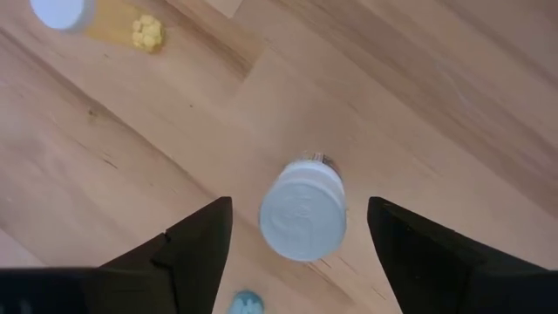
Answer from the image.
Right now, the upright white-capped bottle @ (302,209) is 0.005 meters from the gripper tips.
